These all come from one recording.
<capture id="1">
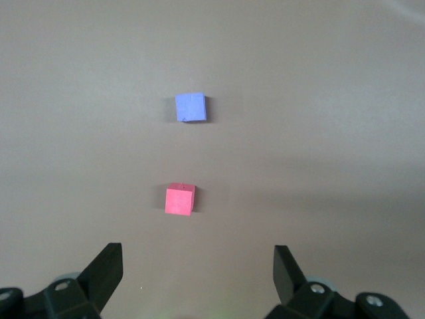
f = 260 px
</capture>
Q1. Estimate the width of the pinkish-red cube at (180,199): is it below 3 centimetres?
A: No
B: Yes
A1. A

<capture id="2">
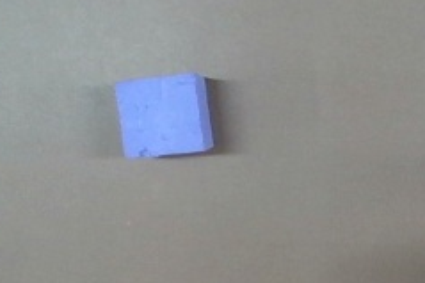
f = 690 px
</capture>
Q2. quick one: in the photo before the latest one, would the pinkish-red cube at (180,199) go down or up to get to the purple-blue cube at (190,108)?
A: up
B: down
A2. A

